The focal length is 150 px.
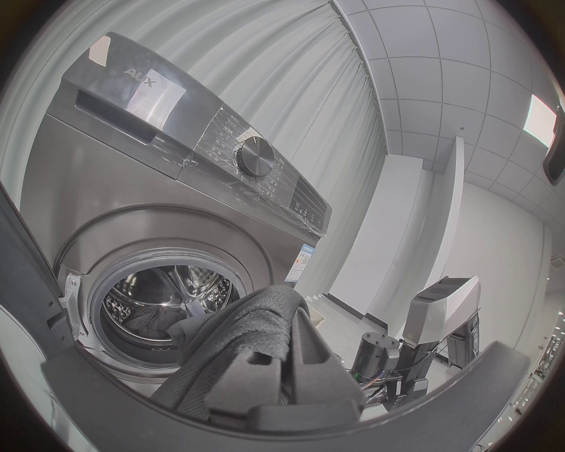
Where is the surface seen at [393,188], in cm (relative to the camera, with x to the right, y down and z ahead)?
(192.8, -64.2, 225.0)

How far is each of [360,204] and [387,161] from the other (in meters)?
1.30

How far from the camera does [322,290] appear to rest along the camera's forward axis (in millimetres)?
2179

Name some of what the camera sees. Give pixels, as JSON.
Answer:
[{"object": "cloth", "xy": [235, 335]}]

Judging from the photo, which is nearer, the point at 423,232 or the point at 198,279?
the point at 198,279

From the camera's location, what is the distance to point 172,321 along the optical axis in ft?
1.11

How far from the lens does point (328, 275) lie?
208.5 centimetres

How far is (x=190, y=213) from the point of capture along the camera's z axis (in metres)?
0.19

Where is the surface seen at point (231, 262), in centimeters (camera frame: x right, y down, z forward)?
(-9.3, 6.7, 26.7)

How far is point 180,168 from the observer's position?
0.16 meters

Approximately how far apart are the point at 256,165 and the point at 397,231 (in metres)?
2.63

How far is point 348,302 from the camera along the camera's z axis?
2.14 metres

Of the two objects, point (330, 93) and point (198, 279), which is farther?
point (330, 93)

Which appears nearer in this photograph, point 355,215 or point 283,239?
point 283,239

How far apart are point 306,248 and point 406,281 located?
97.13 inches

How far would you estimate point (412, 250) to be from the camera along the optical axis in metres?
1.92

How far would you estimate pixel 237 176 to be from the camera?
0.20 m

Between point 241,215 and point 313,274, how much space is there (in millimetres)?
1691
